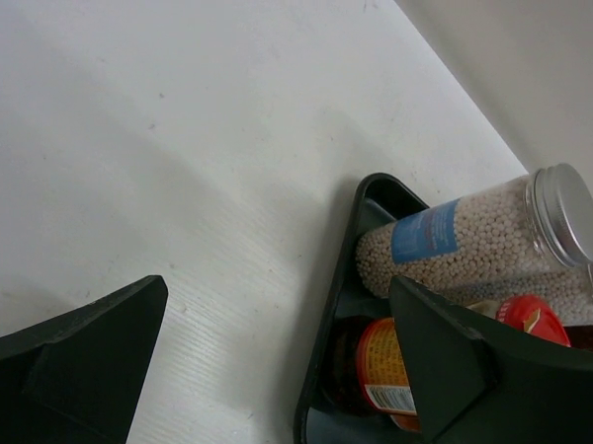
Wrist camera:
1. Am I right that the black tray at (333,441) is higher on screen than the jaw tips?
No.
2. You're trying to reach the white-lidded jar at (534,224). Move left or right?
Right.
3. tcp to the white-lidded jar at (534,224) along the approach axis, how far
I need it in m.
0.054 m.
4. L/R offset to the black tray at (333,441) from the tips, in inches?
Right 1.4 in.
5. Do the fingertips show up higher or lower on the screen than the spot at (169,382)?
Higher.
